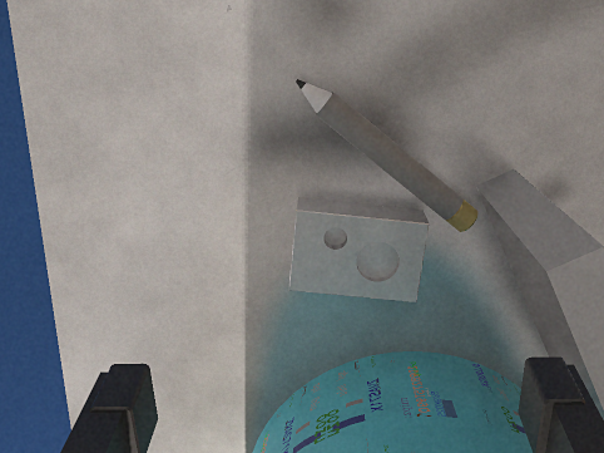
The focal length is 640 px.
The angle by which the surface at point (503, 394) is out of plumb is 3 degrees.
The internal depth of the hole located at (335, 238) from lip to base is 0.6 cm.
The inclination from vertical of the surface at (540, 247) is 0 degrees.
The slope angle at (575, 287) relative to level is 0 degrees.
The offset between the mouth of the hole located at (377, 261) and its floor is 0.4 cm.
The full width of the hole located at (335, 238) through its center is 1.2 cm.
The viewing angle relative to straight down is 19 degrees.
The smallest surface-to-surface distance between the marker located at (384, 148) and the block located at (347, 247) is 0.4 cm.
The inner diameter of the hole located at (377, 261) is 2.2 cm.
